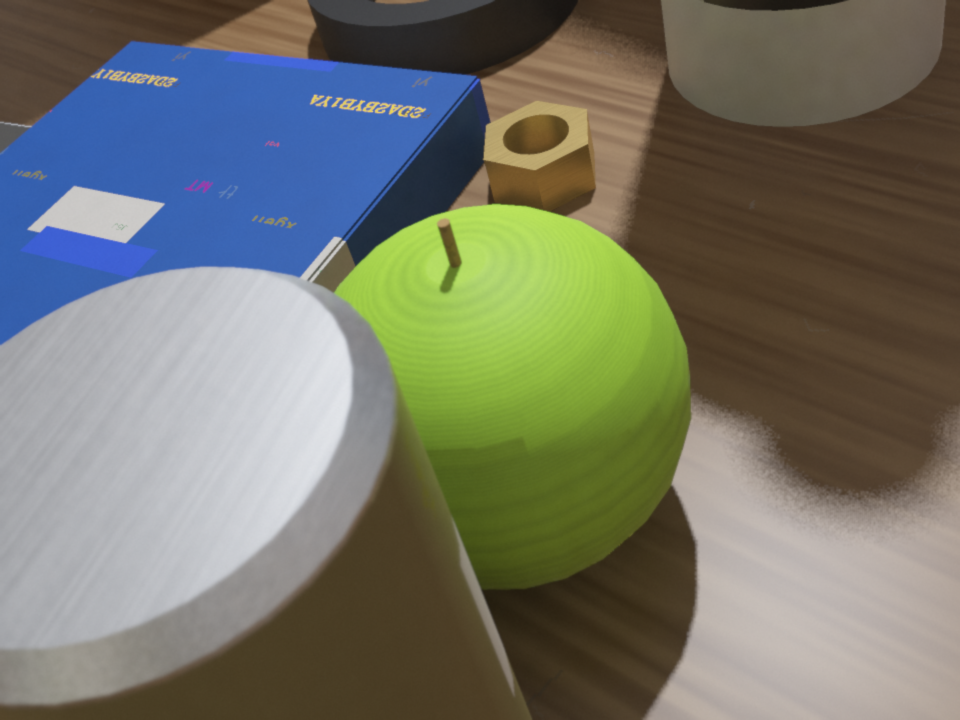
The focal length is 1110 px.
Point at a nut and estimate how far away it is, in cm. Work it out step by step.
Position in the image: (545, 170)
Edge pixels: (484, 158), (594, 154)
Apparent span = √((594 - 484)² + (158 - 154)²) = 110 px
Actual span ≈ 3.3 cm
Distance from the camera = focal length · actual span / apparent span = 1110 · 3.3 / 110 = 33.3 cm
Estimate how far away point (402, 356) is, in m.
0.204
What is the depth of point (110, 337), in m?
0.145
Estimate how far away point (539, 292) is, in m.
0.205
